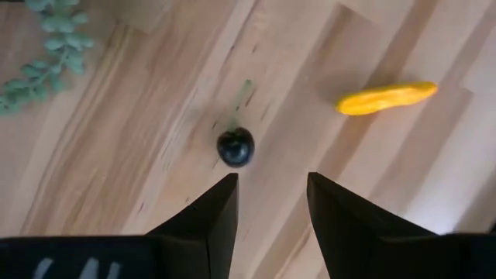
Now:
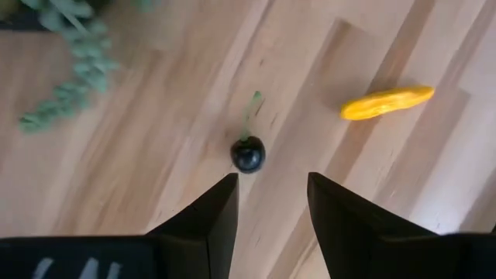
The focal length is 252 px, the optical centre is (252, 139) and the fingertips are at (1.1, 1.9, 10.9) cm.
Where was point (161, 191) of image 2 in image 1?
[143, 182]
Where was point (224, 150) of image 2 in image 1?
[210, 142]
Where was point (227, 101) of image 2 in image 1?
[216, 89]
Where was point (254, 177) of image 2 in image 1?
[242, 171]
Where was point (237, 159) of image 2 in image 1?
[224, 152]
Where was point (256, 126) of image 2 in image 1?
[246, 117]
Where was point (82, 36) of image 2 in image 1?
[51, 8]
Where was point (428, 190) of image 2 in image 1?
[425, 189]
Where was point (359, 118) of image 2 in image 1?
[356, 114]
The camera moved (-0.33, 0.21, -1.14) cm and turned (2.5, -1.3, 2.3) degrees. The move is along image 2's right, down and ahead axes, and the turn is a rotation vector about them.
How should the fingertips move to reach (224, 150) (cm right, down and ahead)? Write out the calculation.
Match in image 1: (210, 142)
Lens distortion: small
With the camera's turn undone = (210, 142) rotated by (-2.5, 1.3, -2.3) degrees = (216, 155)
Disparity in x = 216 − 224 = -8 px, too small to triangulate
Depth ≈ 18.3 cm
Right of the camera = (x − centre x) × depth ÷ focal length = (224 − 252) × 18.3 ÷ 252 = -2.0 cm
Down from the camera = (y − centre y) × depth ÷ focal length = (150 − 139) × 18.3 ÷ 252 = 0.8 cm
Offset = (right, down, depth) − fingertips = (-2.0, 0.8, 18.3) − (1.1, 1.9, 10.9) = (-3.1, -1.1, 7.4) cm
If I closed now, would that point be between the fingertips? no
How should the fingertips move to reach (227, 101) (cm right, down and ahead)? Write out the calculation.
Match in image 1: (216, 89)
Lens distortion: small
With the camera's turn undone = (216, 89) rotated by (-2.5, 1.3, -2.3) degrees = (220, 102)
Disparity in x = 220 − 227 = -7 px, too small to triangulate
Depth ≈ 17.8 cm
Right of the camera = (x − centre x) × depth ÷ focal length = (227 − 252) × 17.8 ÷ 252 = -1.8 cm
Down from the camera = (y − centre y) × depth ÷ focal length = (101 − 139) × 17.8 ÷ 252 = -2.7 cm
Offset = (right, down, depth) − fingertips = (-1.8, -2.7, 17.8) − (1.1, 1.9, 10.9) = (-2.9, -4.6, 6.9) cm
If I closed now, would that point be between the fingertips? no
